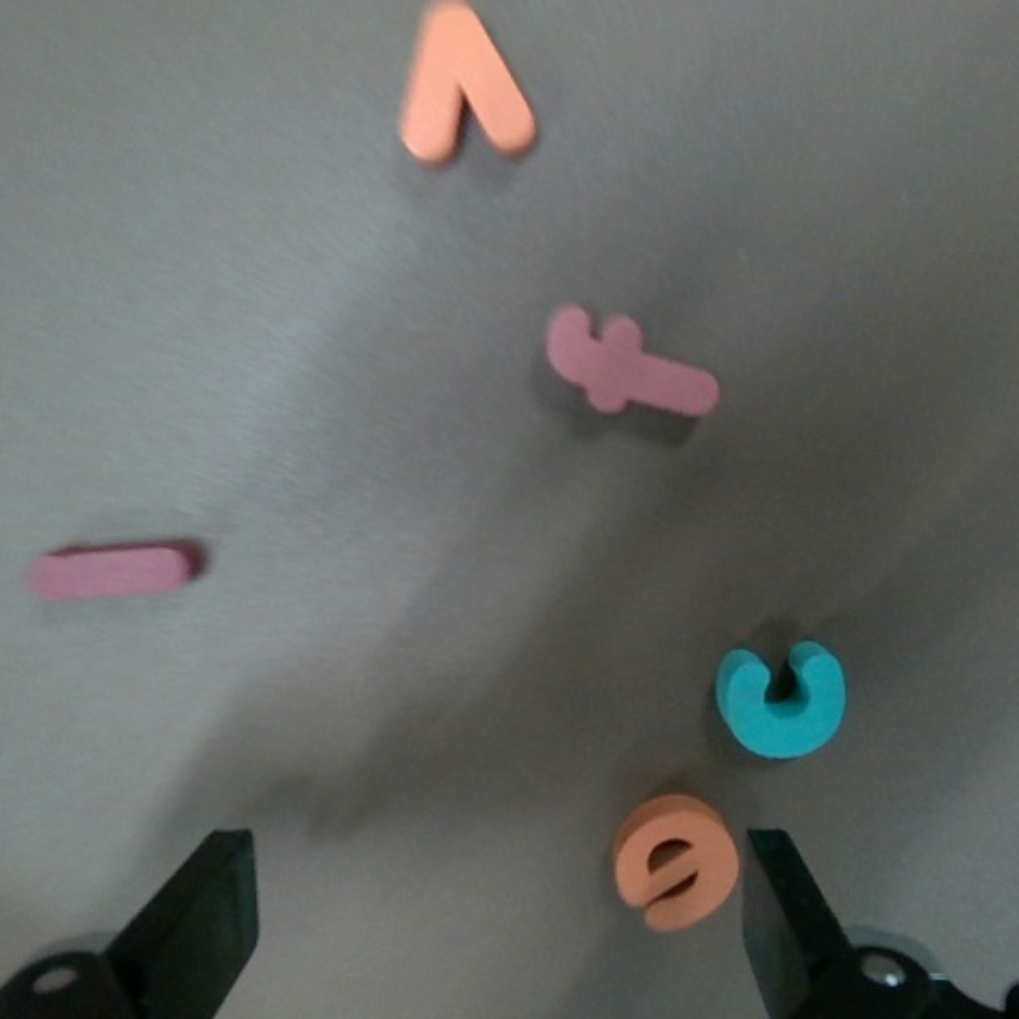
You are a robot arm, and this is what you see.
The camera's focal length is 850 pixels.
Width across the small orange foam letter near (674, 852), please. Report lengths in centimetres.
Around 2.7 centimetres.
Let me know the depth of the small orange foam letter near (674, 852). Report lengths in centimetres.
Around 17.3 centimetres.
